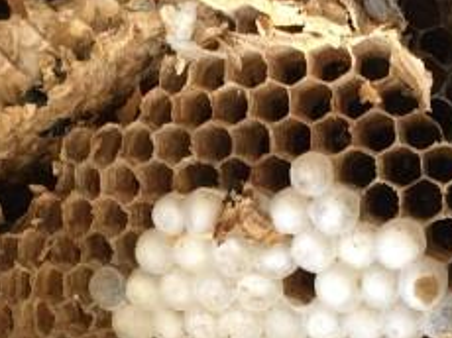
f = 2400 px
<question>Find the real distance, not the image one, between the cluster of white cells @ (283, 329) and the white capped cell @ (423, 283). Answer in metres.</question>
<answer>Approximately 0.029 metres.</answer>
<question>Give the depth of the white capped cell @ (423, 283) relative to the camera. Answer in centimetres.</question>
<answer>I'd estimate 44.9 centimetres.</answer>
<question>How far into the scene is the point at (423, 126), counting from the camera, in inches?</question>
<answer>About 18.1 inches from the camera.</answer>
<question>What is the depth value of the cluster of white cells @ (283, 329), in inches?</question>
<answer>Looks like 18.0 inches.</answer>
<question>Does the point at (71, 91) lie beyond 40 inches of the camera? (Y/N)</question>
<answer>N</answer>
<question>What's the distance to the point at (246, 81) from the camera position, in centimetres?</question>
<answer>46.3 centimetres.</answer>
